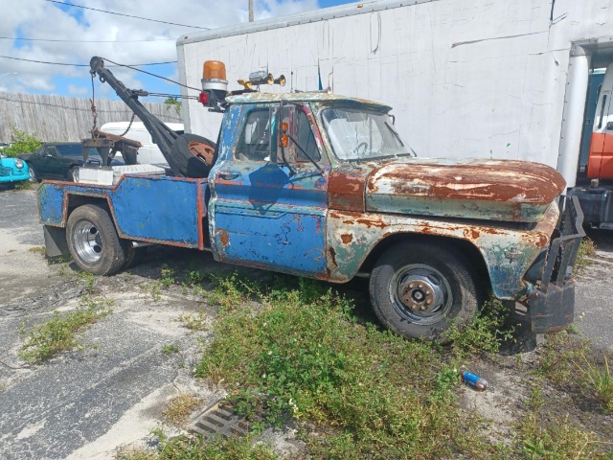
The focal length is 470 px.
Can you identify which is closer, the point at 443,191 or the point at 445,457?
the point at 445,457

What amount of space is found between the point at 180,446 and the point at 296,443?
66 centimetres

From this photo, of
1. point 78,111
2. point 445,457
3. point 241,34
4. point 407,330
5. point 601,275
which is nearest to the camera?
point 445,457

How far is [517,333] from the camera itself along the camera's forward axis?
13.2 ft

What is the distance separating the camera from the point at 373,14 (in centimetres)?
683

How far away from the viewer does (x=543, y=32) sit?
591 centimetres

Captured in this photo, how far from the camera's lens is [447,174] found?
3.59 metres

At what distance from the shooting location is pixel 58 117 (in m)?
19.4

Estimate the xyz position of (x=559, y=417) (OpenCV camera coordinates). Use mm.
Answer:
(1584, 1171, 2961)

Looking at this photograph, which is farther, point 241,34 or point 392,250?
point 241,34

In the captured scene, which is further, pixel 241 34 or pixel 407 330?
pixel 241 34

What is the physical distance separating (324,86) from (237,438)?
5916 mm

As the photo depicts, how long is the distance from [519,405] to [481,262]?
3.67 feet

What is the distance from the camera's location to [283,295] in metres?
4.61

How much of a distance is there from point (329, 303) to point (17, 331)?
285cm

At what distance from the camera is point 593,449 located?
261 cm

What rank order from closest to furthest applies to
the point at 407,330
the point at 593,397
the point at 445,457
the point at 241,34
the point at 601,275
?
1. the point at 445,457
2. the point at 593,397
3. the point at 407,330
4. the point at 601,275
5. the point at 241,34

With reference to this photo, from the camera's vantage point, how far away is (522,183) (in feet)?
10.9

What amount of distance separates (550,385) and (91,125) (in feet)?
69.9

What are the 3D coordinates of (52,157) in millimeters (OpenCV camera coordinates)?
(-7540, -2144, 14039)

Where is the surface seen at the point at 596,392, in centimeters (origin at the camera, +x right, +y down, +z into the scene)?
(194, 108, 316)

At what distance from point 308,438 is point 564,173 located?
5069 millimetres

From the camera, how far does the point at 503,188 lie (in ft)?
10.9
